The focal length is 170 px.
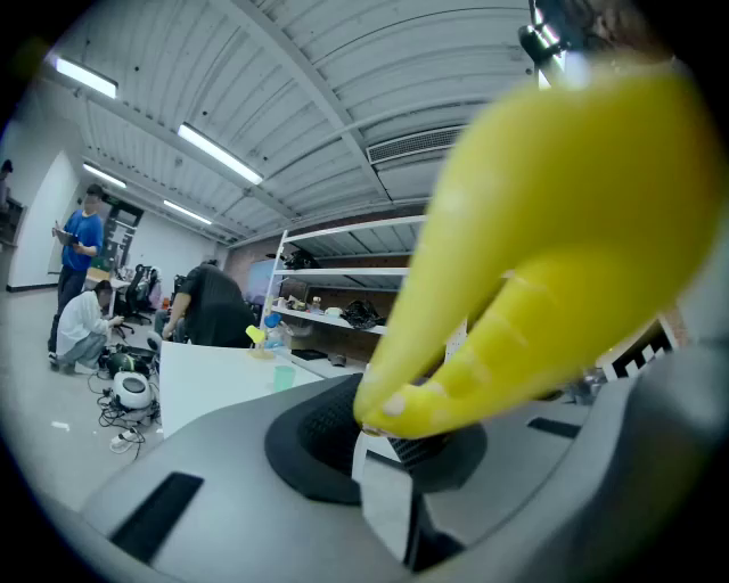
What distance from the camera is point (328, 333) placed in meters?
2.125

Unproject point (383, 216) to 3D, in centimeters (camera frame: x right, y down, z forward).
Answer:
(21.7, -95.6, 219.5)

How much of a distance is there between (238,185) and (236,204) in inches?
44.08

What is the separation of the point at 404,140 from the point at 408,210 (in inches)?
33.67

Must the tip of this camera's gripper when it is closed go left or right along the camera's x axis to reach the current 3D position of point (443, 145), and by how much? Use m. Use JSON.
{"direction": "right", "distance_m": 0.669}

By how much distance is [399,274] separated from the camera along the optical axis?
1194 millimetres

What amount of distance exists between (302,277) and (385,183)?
1.416m

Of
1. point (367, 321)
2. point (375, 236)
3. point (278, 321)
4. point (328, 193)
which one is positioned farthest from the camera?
point (328, 193)

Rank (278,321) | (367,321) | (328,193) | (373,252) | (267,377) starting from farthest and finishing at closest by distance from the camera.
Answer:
(328,193) > (373,252) > (367,321) > (278,321) > (267,377)

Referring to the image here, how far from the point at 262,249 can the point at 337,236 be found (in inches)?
111.31

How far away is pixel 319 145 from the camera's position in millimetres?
1631

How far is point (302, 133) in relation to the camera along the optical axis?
1459 millimetres

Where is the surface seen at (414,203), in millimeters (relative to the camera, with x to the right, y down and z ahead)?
(566, -1026, 1911)

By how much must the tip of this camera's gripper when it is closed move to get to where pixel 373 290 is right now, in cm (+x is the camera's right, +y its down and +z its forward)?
(6.1, -2.3, 186.2)

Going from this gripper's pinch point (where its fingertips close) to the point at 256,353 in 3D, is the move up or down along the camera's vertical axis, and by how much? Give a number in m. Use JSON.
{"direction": "down", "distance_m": 0.294}

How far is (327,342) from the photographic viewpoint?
82.97 inches

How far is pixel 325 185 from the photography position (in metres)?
2.310

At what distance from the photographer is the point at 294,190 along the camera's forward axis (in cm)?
247.2

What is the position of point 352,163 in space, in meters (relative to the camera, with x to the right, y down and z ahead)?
(-0.181, -1.564, 1.869)

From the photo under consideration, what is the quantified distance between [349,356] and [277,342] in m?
0.821

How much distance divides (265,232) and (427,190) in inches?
133.01

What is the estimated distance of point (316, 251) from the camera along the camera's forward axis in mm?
2228

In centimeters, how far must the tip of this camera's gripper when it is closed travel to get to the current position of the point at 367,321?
108.8

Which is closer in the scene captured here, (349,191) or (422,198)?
(422,198)

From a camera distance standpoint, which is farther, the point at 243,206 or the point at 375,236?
the point at 243,206

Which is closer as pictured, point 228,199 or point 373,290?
point 373,290

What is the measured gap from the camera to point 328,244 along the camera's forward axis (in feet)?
6.318
